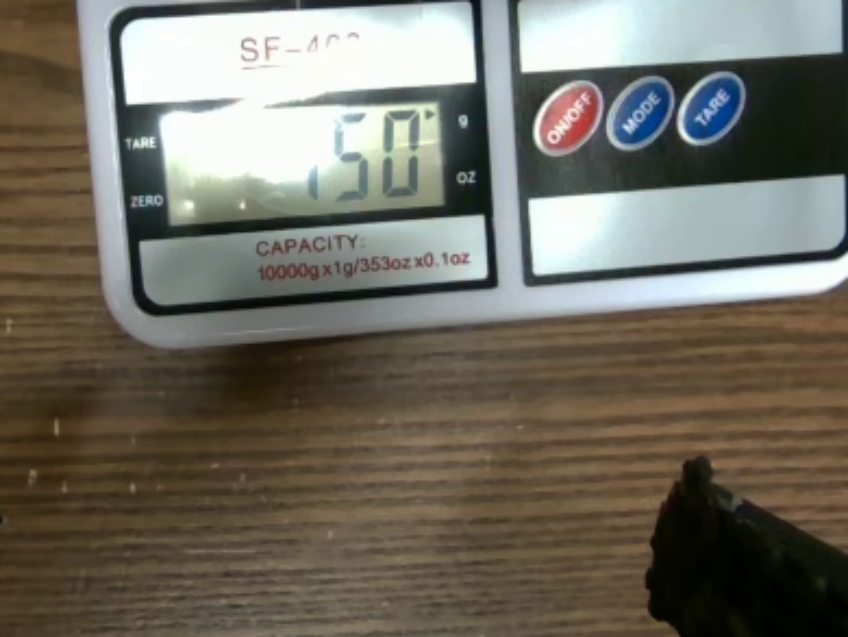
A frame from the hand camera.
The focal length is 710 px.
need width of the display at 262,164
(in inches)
That'd be about 0.8 inches.
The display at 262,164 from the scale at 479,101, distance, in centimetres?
4.2 centimetres
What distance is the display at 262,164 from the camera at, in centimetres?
13.0 centimetres, roughly.
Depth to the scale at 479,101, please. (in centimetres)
13.2 centimetres from the camera.
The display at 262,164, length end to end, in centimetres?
I'd say 5.1 centimetres.
